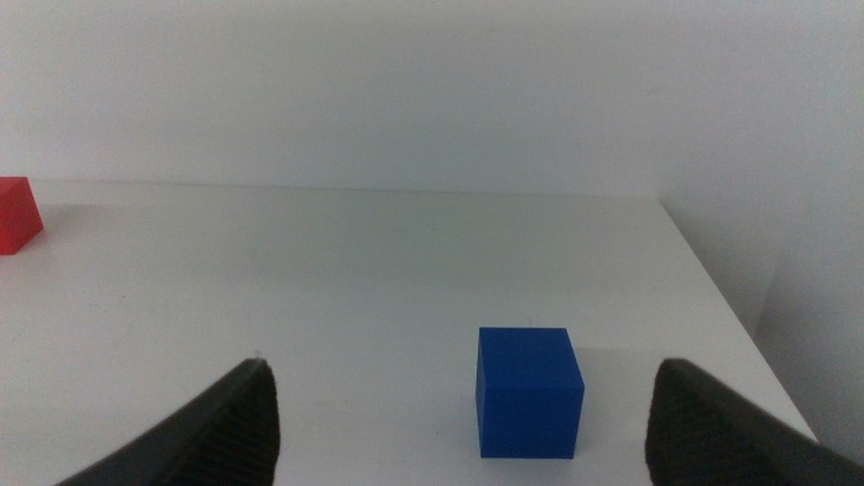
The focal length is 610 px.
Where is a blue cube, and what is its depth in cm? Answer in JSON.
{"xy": [528, 390], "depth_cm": 30.3}
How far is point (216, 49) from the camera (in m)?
0.587
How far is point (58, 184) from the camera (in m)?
0.652
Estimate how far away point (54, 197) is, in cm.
62.0
